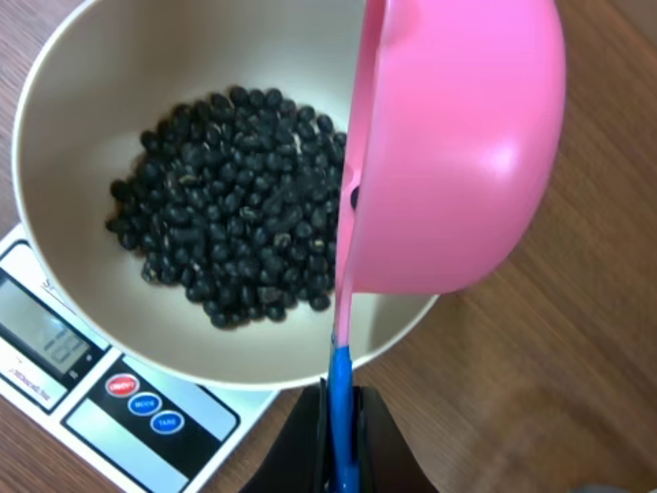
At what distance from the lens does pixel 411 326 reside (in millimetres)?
168

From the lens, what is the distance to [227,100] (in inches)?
8.85

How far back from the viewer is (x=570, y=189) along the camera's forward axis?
0.317 metres

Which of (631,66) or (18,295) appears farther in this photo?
(631,66)

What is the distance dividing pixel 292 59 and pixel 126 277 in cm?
12.6

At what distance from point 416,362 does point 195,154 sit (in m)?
0.177

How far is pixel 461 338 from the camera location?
28.3 cm

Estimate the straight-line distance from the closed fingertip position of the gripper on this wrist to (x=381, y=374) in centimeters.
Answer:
18.1

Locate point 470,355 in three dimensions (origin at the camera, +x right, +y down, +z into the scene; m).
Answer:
(0.091, 0.070, 0.283)

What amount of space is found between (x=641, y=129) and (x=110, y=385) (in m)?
0.407

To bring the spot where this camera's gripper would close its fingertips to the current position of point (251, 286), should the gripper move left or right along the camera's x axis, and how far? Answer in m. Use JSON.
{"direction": "left", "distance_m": 0.039}

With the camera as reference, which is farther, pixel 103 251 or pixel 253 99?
pixel 253 99

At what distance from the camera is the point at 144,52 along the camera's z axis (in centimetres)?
19.1

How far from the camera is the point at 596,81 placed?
0.337 meters

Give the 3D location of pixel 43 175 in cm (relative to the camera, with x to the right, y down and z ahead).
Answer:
(-10.1, -2.5, 15.9)

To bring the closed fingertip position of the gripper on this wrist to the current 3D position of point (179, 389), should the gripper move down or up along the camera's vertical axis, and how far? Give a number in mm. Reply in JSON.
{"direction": "down", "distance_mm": 37}

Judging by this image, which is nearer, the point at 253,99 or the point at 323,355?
the point at 323,355

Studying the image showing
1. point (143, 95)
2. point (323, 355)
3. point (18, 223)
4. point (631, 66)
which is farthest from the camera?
point (631, 66)

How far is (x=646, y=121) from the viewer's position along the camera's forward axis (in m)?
0.342

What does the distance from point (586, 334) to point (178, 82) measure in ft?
0.991

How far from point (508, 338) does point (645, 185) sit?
0.172 m

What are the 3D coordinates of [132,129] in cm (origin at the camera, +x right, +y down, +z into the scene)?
(-9.0, -5.4, 20.6)

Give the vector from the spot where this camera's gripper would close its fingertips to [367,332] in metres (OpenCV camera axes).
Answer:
(0.013, 0.000, 0.083)

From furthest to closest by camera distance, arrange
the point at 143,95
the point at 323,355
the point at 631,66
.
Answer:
the point at 631,66
the point at 143,95
the point at 323,355

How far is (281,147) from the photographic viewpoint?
218 mm

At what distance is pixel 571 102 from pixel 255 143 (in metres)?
0.255

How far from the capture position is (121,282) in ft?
0.617
